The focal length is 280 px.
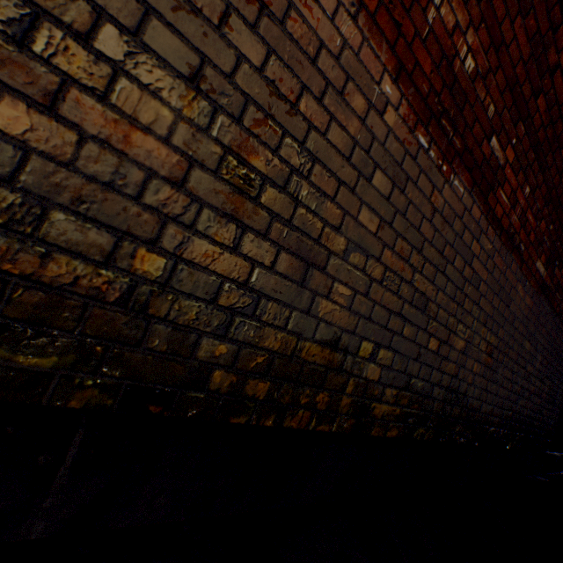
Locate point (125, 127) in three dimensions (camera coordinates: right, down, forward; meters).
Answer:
(-0.40, -0.39, 0.71)

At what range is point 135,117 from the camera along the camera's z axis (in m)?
0.72

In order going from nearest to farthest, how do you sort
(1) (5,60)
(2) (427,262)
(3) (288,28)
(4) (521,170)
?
1. (1) (5,60)
2. (3) (288,28)
3. (2) (427,262)
4. (4) (521,170)

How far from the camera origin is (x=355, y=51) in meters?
1.12

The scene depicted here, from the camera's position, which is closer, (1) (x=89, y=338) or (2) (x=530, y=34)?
(1) (x=89, y=338)

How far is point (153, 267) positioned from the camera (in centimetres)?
79

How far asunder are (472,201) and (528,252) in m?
1.25

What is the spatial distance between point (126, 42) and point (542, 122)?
2844mm

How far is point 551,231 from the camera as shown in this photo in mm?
2787

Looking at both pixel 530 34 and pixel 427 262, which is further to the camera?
pixel 530 34

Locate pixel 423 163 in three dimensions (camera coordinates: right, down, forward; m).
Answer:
(0.74, -0.62, 1.47)

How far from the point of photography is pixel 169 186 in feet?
2.59

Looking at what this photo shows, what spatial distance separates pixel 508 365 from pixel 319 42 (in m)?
3.06

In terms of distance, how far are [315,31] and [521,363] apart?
346 centimetres

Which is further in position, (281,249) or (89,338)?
(281,249)

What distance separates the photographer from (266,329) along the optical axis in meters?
1.03

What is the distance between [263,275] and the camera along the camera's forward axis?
3.28ft

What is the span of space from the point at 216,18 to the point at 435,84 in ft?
3.85

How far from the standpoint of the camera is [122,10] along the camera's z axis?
69 cm

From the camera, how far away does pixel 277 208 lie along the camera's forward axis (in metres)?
1.00

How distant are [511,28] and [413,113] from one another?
3.42ft

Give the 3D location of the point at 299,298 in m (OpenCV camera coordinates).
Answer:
(0.07, 0.07, 1.11)

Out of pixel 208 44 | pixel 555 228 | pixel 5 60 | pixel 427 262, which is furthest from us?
pixel 555 228
